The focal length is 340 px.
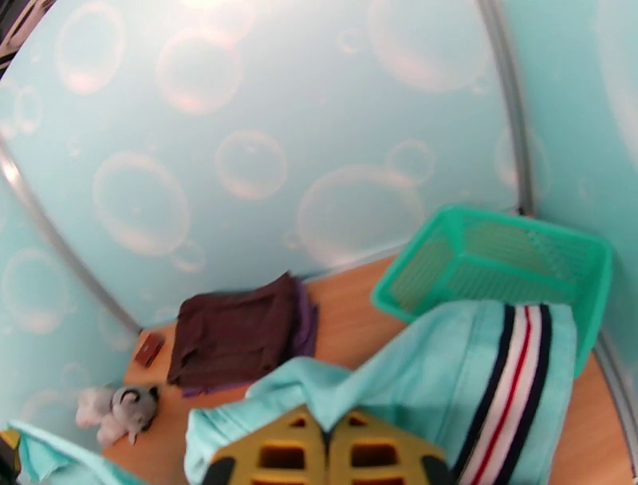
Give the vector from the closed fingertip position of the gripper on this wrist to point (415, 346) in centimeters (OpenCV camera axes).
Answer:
(2.3, -2.1, 0.2)

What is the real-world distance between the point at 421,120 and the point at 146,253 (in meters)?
0.729

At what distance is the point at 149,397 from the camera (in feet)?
2.081

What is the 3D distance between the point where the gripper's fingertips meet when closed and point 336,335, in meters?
0.547

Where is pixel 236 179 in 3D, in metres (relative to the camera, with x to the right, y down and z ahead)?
(-0.188, -0.147, 0.666)

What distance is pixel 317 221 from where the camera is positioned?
72.8 centimetres

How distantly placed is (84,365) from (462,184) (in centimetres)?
110.8

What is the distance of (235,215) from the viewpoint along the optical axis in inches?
28.34

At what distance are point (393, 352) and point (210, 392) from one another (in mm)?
655

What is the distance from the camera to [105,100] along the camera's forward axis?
1.760ft

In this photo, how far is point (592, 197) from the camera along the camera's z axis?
1.302ft

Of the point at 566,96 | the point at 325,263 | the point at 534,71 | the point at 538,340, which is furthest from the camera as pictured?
the point at 325,263

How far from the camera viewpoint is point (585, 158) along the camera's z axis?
1.262 feet

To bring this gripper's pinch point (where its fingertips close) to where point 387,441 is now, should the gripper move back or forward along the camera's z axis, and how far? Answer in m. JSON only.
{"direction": "back", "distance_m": 0.022}

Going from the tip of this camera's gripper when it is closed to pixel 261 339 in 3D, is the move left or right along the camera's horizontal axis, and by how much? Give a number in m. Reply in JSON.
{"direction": "left", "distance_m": 0.118}

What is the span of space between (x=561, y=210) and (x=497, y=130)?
0.208m

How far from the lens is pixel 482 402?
0.080 metres

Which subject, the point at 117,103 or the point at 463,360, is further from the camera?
the point at 117,103

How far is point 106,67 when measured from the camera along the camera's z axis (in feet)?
1.611

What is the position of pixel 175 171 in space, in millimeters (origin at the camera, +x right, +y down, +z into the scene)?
(-328, -169, 653)

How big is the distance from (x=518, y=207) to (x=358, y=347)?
19.29 inches

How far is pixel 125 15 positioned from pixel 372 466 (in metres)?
0.750

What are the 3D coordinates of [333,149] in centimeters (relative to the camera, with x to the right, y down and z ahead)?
(1.2, -19.4, 62.8)

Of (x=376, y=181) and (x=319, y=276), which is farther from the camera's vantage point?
(x=319, y=276)

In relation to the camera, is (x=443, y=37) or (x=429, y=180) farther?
(x=429, y=180)

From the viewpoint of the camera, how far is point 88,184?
0.660m

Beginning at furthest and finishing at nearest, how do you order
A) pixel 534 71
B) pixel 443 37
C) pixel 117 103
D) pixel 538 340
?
pixel 117 103
pixel 443 37
pixel 534 71
pixel 538 340
